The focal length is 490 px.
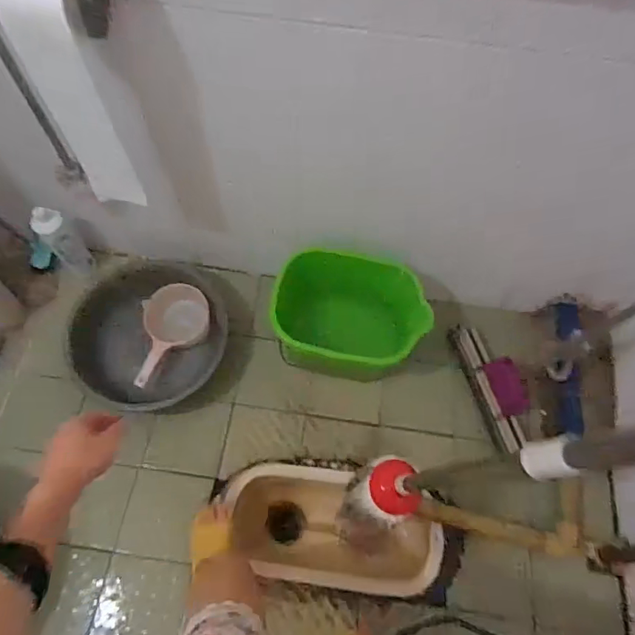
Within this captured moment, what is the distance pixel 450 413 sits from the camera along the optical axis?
49.48 inches

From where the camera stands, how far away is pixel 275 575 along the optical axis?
1.113 m

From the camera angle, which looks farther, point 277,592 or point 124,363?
point 124,363

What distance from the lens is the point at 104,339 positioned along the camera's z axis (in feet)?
4.118

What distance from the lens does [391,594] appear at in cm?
110.2

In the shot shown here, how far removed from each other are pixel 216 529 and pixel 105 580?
0.291m

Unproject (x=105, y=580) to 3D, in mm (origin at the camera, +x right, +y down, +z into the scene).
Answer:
(-487, 606, 1118)

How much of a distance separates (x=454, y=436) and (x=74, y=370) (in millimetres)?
978

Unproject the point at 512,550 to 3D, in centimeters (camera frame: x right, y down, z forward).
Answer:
(44.7, 53.3, 111.2)

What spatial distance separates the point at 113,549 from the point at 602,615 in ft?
3.620

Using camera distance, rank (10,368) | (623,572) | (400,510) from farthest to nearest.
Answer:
(10,368) → (623,572) → (400,510)

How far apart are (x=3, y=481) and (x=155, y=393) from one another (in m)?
0.377

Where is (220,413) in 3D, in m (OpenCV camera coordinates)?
(-0.255, 0.254, 1.279)

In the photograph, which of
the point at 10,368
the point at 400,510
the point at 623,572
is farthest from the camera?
the point at 10,368

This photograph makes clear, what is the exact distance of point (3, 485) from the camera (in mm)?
1102

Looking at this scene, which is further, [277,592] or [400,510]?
[277,592]

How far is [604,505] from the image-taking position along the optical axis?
3.735 feet

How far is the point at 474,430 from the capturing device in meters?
1.218

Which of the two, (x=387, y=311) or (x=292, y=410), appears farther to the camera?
(x=292, y=410)

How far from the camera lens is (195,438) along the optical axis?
1260 mm

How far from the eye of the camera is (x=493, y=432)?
3.890 ft

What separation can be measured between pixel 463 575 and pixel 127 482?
82.8 cm

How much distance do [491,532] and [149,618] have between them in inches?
31.78
